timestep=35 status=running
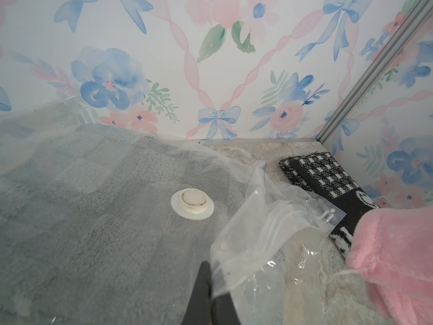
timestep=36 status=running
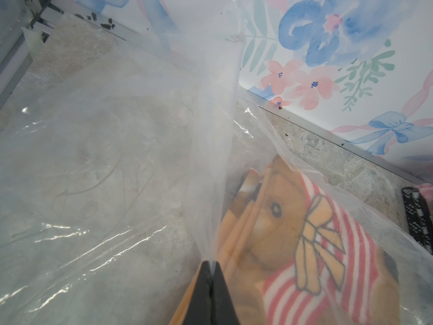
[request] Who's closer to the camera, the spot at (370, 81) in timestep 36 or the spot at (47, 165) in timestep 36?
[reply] That would be the spot at (47, 165) in timestep 36.
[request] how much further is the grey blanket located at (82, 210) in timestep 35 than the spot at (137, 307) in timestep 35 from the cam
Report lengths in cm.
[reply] Roughly 4.3 cm farther from the camera.
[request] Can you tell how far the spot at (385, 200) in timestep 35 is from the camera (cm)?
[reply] It's 63.6 cm away.
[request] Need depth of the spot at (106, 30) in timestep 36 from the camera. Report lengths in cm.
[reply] It's roughly 27.6 cm from the lens.
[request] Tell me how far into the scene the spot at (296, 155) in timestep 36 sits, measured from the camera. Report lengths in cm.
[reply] 35.0 cm.
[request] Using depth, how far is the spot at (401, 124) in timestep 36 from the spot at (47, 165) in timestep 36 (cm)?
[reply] Roughly 61.6 cm.
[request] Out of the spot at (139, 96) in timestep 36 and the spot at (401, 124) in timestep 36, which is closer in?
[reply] I'd say the spot at (139, 96) in timestep 36.
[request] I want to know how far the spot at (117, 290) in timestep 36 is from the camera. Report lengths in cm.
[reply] Close to 18.6 cm.
